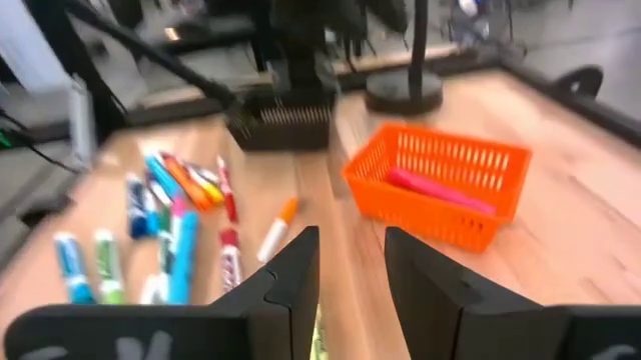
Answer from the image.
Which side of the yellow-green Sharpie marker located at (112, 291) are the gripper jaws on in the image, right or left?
Right.
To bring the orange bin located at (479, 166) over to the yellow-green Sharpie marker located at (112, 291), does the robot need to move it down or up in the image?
Down.
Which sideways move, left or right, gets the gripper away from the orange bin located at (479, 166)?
Left.
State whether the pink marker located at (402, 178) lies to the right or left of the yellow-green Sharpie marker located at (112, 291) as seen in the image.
Right.
